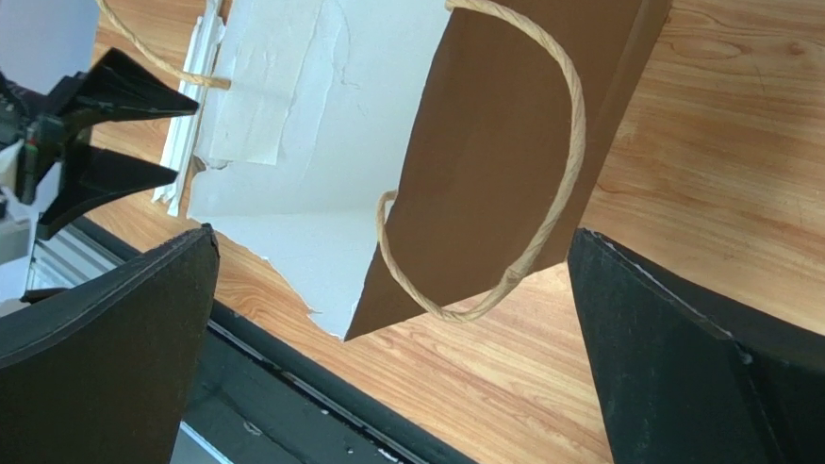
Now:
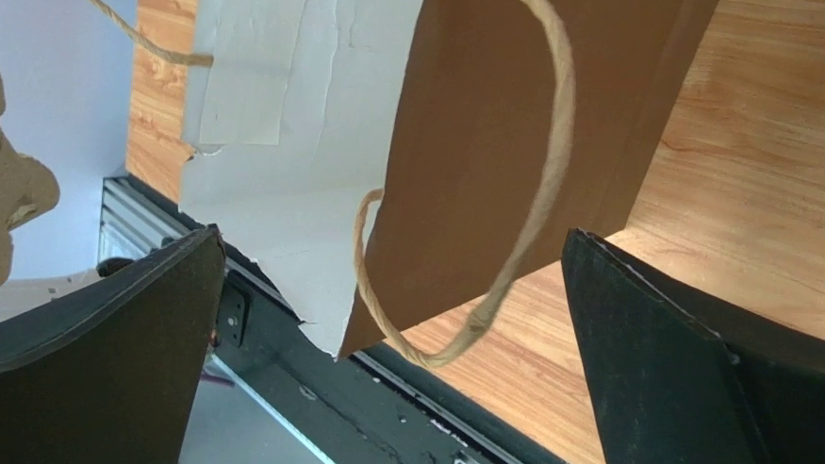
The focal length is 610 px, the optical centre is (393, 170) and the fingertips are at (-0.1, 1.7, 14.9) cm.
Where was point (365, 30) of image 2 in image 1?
[355, 70]
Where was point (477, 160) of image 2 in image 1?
[458, 178]
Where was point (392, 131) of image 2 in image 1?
[408, 141]
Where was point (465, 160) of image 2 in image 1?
[449, 176]
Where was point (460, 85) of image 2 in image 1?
[453, 111]
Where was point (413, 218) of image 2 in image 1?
[415, 221]
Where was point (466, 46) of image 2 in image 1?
[460, 80]
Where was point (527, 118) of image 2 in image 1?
[500, 147]
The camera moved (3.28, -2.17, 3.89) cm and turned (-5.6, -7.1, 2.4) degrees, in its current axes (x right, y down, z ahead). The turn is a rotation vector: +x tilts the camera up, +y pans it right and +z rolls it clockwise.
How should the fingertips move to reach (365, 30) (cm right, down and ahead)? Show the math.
Same point in image 1: (355, 70)
Lens distortion: small
Corrected for the turn = (355, 70) rotated by (5.6, 7.1, -2.4) degrees = (425, 8)
Shift in x = 425 - 365 = 60 px
Pixels from centre = 425 - 393 = 32 px
Depth = (focal length * move right - pixels from centre * move ahead) / shift = (610 * 3.28 - 32 * 3.89) / 60 = (2000.8 - 124.48) / 60 = 1876.32 / 60 = 31.3 cm
Right of the camera = (x - centre x) * depth / focal length = (365 - 393) * 31.3 / 610 = -1.4 cm
Down from the camera = (y - centre y) * depth / focal length = (30 - 170) * 31.3 / 610 = -7.2 cm
Offset = (right, down, depth) - fingertips = (-1.4, -7.2, 31.3) - (-0.1, 1.7, 14.9) = (-1.3, -8.9, 16.4) cm
Would the fingertips close on that exact spot? no
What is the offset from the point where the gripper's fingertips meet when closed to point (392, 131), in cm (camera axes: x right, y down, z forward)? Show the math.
Same point in image 1: (408, 141)
Lens distortion: small
Corrected for the turn = (408, 141) rotated by (5.6, 7.1, -2.4) degrees = (482, 78)
Shift in x = 482 - 392 = 90 px
Pixels from centre = 482 - 393 = 89 px
Depth = (focal length * move right - pixels from centre * move ahead) / shift = (610 * 3.28 - 89 * 3.89) / 90 = (2000.8 - 346.21) / 90 = 1654.59 / 90 = 18.4 cm
Right of the camera = (x - centre x) * depth / focal length = (392 - 393) * 18.4 / 610 = 0.0 cm
Down from the camera = (y - centre y) * depth / focal length = (131 - 170) * 18.4 / 610 = -1.2 cm
Offset = (right, down, depth) - fingertips = (0.0, -1.2, 18.4) - (-0.1, 1.7, 14.9) = (0.1, -2.9, 3.5) cm
Would the fingertips close on that exact spot? no
